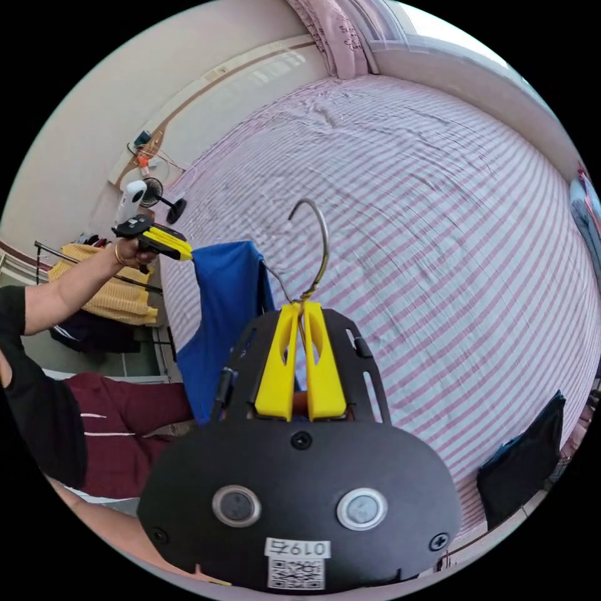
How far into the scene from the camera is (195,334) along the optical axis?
2.156ft

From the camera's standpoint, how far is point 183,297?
0.768 m

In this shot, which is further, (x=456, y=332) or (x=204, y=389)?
(x=204, y=389)

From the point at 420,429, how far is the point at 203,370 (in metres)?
0.751

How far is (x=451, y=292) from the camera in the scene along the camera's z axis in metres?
0.348

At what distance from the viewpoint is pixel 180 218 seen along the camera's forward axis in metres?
1.015

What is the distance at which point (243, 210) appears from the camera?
28.51 inches

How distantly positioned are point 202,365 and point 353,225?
74.6cm

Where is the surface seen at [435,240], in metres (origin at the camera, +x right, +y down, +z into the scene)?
(0.364, -0.179, 0.385)

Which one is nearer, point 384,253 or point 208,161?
point 384,253

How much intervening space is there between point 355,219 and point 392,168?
0.281 metres

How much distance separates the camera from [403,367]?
365mm

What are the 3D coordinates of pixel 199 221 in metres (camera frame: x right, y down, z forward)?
(-0.615, -0.496, 0.874)

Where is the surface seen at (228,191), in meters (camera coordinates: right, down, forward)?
(-0.418, -0.640, 0.824)

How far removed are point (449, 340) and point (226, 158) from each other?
5.453 ft

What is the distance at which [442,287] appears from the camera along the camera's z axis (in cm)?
36.0

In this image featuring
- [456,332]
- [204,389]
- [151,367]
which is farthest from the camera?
[151,367]

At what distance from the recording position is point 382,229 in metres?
0.453

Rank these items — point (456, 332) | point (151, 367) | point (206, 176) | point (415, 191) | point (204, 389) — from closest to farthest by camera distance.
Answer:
point (456, 332) → point (415, 191) → point (204, 389) → point (206, 176) → point (151, 367)

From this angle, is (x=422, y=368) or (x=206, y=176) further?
(x=206, y=176)

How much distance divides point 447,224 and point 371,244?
9.75 inches

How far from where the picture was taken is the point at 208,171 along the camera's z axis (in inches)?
40.88

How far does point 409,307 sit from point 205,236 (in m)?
0.958
